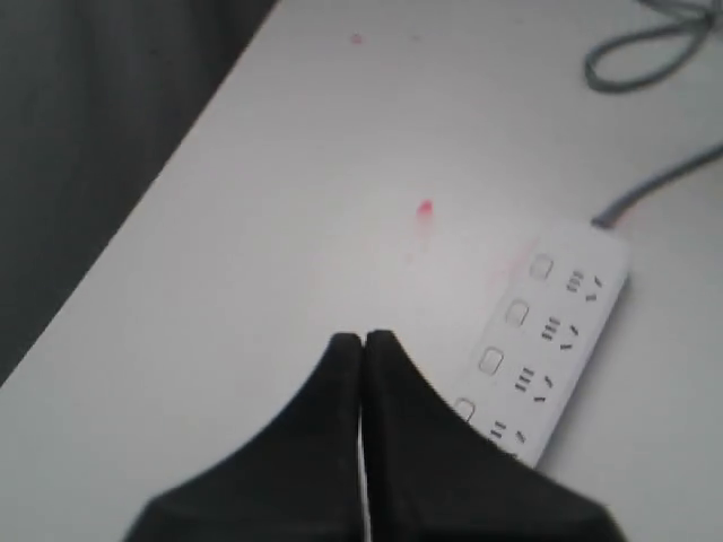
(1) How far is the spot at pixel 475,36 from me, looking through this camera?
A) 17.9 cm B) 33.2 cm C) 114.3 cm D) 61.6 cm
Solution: D) 61.6 cm
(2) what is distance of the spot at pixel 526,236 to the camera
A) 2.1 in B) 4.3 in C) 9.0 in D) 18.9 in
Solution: D) 18.9 in
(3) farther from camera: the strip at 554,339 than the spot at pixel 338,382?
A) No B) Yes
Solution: B) Yes
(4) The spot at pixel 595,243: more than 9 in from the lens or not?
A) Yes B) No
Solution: A) Yes
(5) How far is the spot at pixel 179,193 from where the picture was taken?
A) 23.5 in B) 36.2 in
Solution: A) 23.5 in
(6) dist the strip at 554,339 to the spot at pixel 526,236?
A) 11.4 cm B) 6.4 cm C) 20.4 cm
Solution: A) 11.4 cm
